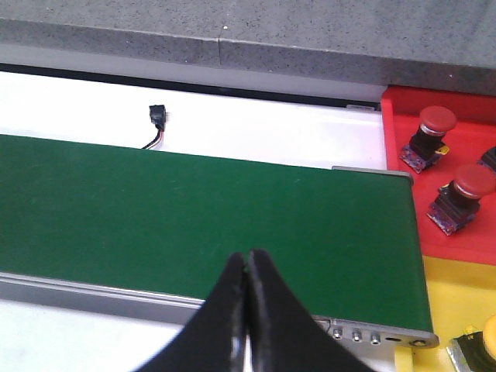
Would a rule saying the gripper must be to the left of the red button at (x=436, y=118), in the camera's view, be satisfied? Answer: yes
If a background remover erased everything farther away than the nearer of the yellow button at (x=490, y=328) and the red button at (x=436, y=118), would the yellow button at (x=490, y=328) be erased? Answer: no
Which of the red button at (x=436, y=118) or the yellow button at (x=490, y=328) could a straight wire from the camera reach using the shorter length? Answer: the yellow button
Within the frame, could more equal-width items be lined up side by side to the left of the red button at (x=436, y=118) than to its right? Answer: yes
